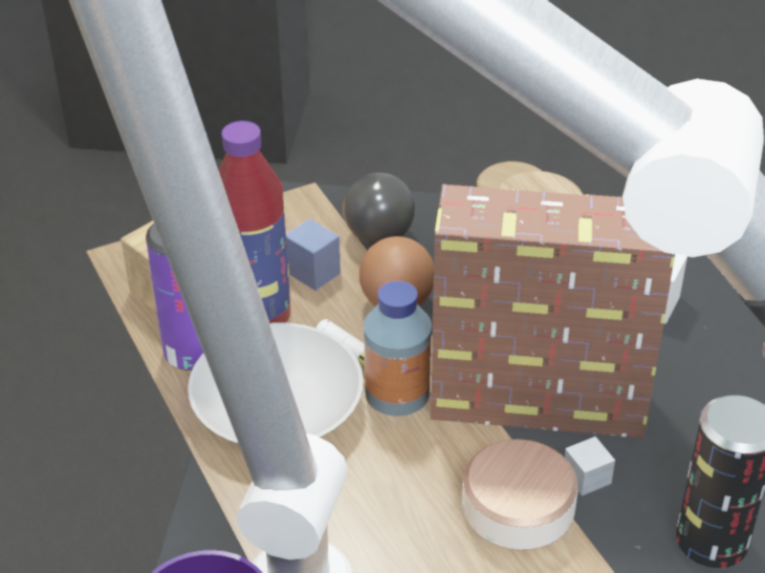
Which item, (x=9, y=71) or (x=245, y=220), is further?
(x=9, y=71)

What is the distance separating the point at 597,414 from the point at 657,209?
49.5 centimetres

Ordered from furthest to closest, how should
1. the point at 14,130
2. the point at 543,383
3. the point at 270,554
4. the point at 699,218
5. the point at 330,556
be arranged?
1. the point at 14,130
2. the point at 543,383
3. the point at 330,556
4. the point at 270,554
5. the point at 699,218

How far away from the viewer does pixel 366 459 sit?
3.555ft

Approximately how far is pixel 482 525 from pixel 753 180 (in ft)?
1.544

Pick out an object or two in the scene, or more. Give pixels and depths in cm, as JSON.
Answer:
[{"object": "block", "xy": [590, 465], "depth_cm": 104.3}, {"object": "box", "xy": [544, 312], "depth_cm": 102.3}]

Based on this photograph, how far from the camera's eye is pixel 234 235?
2.512 ft

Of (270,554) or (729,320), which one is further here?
(729,320)

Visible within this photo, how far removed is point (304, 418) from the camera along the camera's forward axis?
111.2cm

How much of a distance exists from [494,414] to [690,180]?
1.728 feet

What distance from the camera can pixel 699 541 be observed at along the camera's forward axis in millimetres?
987

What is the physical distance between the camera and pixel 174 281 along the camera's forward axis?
1.088 meters

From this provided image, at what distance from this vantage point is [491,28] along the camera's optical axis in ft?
1.956

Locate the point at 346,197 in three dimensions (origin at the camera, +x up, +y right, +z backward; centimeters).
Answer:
(8.2, -3.3, -125.8)

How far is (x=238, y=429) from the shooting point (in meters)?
0.841

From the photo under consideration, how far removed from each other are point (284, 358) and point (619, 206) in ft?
1.049

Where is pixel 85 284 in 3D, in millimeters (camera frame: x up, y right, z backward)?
(4, -507, -2349)

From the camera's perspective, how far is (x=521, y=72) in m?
0.603
